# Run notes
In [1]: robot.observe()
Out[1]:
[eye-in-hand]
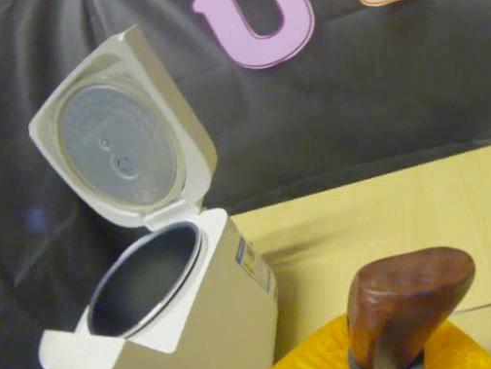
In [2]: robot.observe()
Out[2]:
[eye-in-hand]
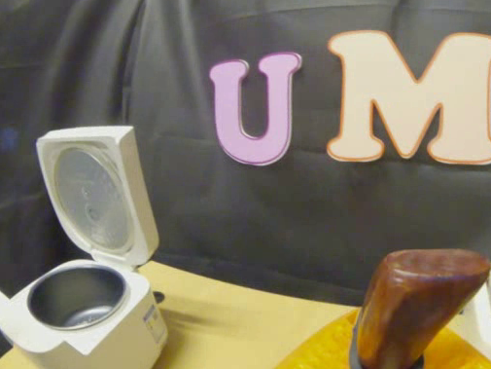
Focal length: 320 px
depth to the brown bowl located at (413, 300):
0.07 m
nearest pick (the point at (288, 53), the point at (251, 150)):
The point at (288, 53)
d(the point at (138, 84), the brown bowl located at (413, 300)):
1.01 m
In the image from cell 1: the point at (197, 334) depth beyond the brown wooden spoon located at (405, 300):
0.15 m
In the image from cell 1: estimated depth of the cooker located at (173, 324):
0.22 m
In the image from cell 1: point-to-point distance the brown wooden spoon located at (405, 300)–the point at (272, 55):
0.67 m
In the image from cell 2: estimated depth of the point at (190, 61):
0.87 m
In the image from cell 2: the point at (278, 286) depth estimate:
0.82 m
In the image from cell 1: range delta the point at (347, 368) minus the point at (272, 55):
-0.55 m
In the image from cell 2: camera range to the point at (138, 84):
0.91 m
